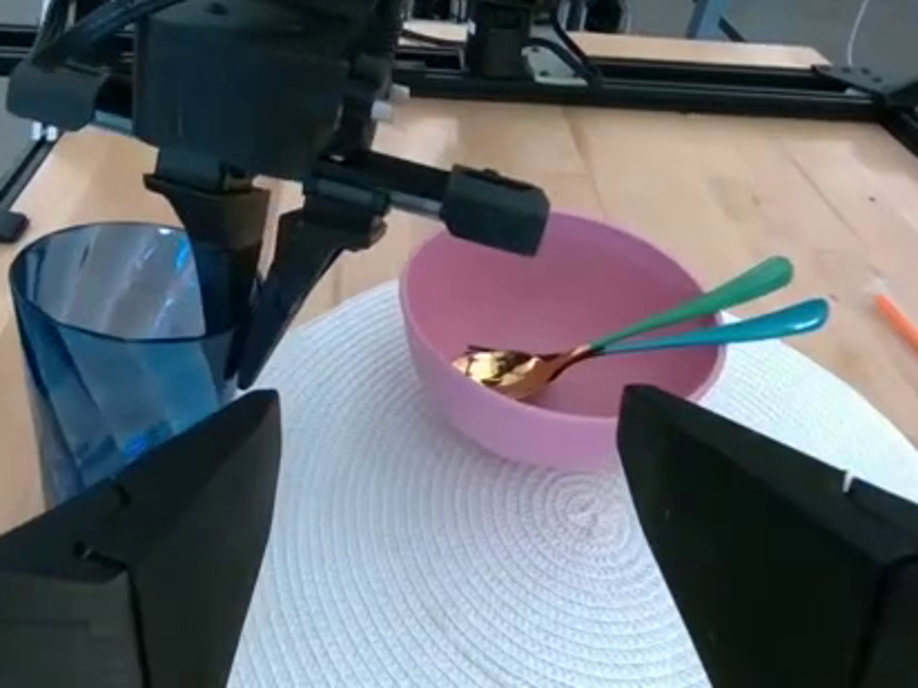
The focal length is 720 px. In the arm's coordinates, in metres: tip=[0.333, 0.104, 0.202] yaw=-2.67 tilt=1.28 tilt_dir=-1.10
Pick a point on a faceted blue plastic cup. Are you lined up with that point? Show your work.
Faceted blue plastic cup: pixel (123, 352)
Where the gripper would land if it went straight down: below the picture
Offset right in the picture ≈ -0.093 m
Offset up in the picture ≈ 0.099 m
Picture right, in the arm's axes = (cos(yaw), sin(yaw)) = (cos(-2.67), sin(-2.67)) = (-0.891, -0.454)
Picture up, in the arm's axes = (-sin(yaw), cos(yaw)) = (0.454, -0.891)
Move = offset right × picture right + offset up × picture up = -0.093 × (-0.891, -0.454) + 0.099 × (0.454, -0.891) = (0.128, -0.046) m
Target = tip + move = (0.333, 0.104) + (0.128, -0.046) = (0.461, 0.058) m
Distance to move = √(0.128² + (-0.046)²) = 0.136 m
Lined up (within 0.02 m)? 0.136 ≥ 0.02, so no
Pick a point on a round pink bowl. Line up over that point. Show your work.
Round pink bowl: pixel (495, 299)
Where the gripper would land if it went straight down: below the picture
Offset right in the picture ≈ 0.056 m
Offset up in the picture ≈ 0.240 m
Picture right, in the arm's axes = (cos(yaw), sin(yaw)) = (cos(-2.67), sin(-2.67)) = (-0.891, -0.454)
Picture up, in the arm's axes = (-sin(yaw), cos(yaw)) = (0.454, -0.891)
Move = offset right × picture right + offset up × picture up = 0.056 × (-0.891, -0.454) + 0.240 × (0.454, -0.891) = (0.059, -0.239) m
Target = tip + move = (0.333, 0.104) + (0.059, -0.239) = (0.392, -0.135) m
Distance to move = √(0.059² + (-0.239)²) = 0.246 m
Lined up before the move (within 0.02 m)? 0.246 ≥ 0.02, so no
